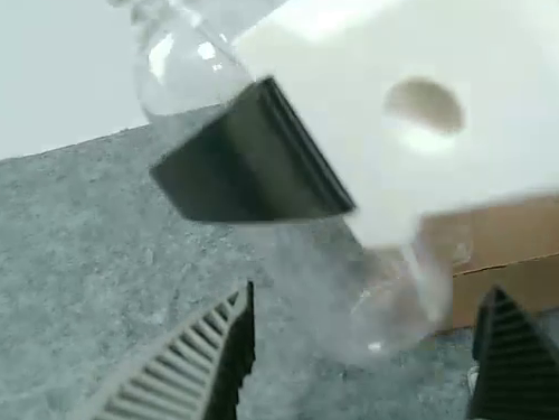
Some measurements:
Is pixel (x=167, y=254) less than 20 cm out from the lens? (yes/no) No
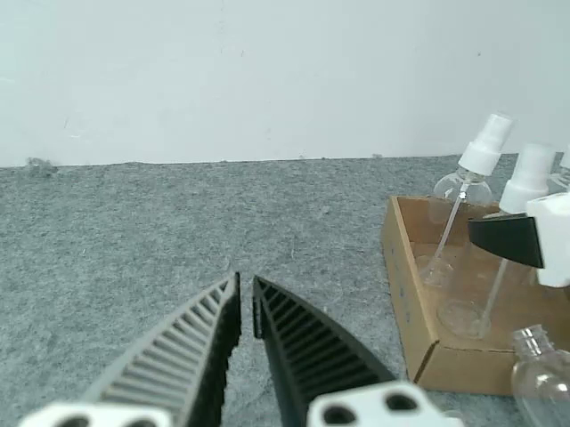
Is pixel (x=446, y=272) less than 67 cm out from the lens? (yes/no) Yes
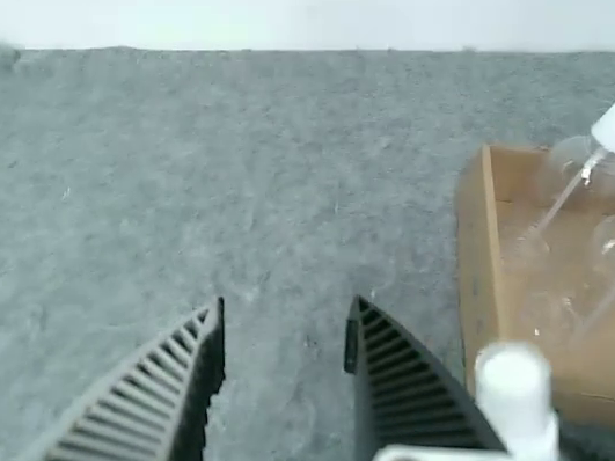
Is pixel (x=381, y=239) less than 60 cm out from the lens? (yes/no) Yes
